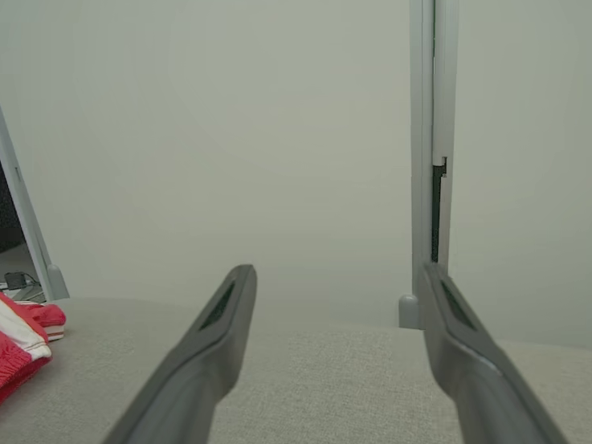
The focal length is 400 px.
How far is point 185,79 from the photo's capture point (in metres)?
0.779

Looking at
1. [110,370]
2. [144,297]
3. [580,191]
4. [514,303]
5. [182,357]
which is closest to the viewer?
[182,357]

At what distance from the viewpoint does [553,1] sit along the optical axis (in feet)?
1.685

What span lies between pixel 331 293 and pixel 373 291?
0.294ft

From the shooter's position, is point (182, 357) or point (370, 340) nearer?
point (182, 357)

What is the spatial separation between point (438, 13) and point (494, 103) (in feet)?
0.519

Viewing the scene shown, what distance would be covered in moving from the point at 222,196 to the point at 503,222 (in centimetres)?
53.2

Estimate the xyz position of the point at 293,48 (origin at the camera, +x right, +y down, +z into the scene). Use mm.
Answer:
(-3, -292, 681)

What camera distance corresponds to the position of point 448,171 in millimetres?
631

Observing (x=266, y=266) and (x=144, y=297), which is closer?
(x=266, y=266)

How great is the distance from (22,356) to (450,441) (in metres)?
0.371

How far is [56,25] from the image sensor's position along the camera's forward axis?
856 mm

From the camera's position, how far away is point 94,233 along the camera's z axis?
100.2cm

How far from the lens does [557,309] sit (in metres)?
0.618

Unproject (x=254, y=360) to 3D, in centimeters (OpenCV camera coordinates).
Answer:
(-4.0, 13.4, 38.0)

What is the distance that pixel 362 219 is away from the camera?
0.718 m

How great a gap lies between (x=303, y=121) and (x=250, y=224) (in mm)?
237

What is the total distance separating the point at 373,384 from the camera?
32.3 cm

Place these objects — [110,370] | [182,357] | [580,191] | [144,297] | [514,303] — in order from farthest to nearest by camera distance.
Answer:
[144,297] > [514,303] > [580,191] > [110,370] > [182,357]

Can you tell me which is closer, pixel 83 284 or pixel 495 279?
pixel 495 279

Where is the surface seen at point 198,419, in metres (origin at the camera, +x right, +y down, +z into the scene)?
(-0.017, 0.035, 0.070)

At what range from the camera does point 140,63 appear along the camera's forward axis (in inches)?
31.78

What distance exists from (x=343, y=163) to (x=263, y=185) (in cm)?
16.8
